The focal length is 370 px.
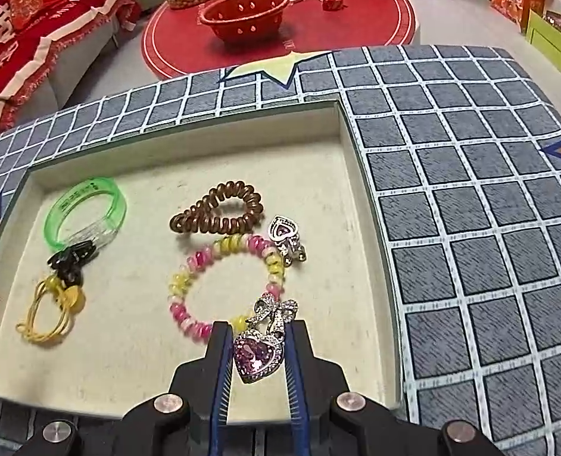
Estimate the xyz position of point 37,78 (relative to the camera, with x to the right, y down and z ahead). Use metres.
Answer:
(-0.901, -0.579, 1.074)

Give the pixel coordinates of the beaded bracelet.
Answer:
[224, 282]

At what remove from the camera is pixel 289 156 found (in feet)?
0.91

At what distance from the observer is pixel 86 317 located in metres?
0.22

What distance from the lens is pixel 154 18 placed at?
3.043ft

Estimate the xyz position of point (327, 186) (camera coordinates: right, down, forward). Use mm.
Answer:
(33, -29, 256)

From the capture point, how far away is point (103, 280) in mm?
234

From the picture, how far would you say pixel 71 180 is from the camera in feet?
0.98

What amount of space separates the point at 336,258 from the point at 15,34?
2.25 m

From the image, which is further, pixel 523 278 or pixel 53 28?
pixel 53 28

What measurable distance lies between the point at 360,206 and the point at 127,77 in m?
1.80

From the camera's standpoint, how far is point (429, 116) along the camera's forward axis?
287mm

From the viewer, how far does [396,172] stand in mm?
255

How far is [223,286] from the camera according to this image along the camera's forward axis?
21.8 centimetres

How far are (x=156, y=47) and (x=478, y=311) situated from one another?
85.4cm

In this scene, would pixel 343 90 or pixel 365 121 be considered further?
pixel 343 90

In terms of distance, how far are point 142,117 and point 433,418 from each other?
36.9cm

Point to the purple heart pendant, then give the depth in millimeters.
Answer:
[260, 350], 119 millimeters
